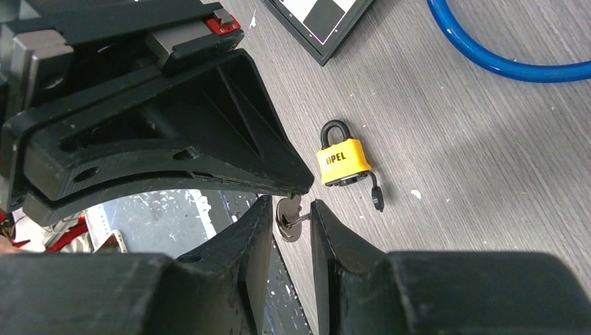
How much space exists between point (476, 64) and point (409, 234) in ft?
0.526

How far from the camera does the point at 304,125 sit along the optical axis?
346 mm

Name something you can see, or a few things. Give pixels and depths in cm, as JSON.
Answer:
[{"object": "padlock", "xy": [341, 162], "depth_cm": 29.5}, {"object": "key", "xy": [287, 223], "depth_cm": 15.5}]

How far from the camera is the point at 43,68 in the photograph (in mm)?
72

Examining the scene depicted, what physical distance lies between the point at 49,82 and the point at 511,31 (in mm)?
286

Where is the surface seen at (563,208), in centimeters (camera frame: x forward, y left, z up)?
(22.3, -19.9, -3.0)

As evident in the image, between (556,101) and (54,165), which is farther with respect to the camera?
(556,101)

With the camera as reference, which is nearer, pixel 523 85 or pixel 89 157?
pixel 89 157

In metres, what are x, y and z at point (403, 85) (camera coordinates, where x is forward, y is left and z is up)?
(0.279, -0.099, 0.077)

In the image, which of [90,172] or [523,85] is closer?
[90,172]

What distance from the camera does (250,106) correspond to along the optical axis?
6.18 inches

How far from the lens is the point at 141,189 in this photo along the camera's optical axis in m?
0.125

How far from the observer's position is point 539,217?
23.2 cm

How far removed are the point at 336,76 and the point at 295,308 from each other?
0.946 feet

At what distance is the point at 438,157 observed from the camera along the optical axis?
26.9 centimetres

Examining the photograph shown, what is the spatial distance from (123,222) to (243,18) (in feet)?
1.626

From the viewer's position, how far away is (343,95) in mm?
315

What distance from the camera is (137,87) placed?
10.1 cm
